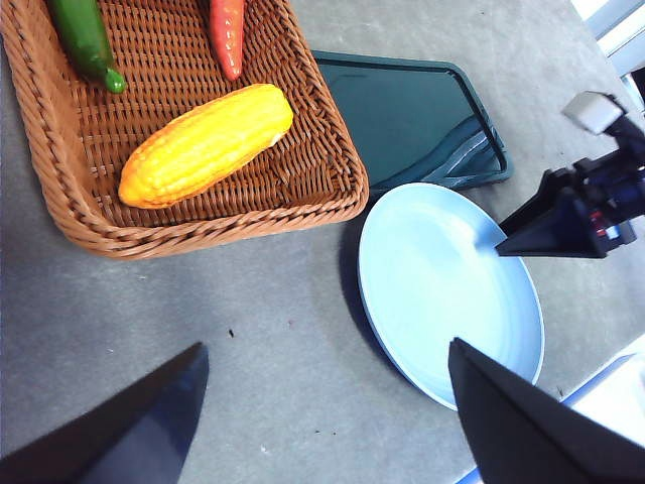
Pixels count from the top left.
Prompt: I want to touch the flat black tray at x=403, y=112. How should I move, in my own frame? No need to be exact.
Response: right: 8 cm, up: 3 cm, forward: 40 cm

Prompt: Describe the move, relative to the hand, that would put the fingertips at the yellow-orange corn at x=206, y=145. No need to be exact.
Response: left: 8 cm, up: 3 cm, forward: 18 cm

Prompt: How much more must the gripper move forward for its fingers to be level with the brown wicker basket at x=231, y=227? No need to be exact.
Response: 14 cm

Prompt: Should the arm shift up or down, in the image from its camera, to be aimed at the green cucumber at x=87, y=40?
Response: up

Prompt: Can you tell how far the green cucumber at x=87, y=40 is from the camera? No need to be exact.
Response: 29 cm

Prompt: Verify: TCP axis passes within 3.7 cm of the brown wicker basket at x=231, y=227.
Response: no

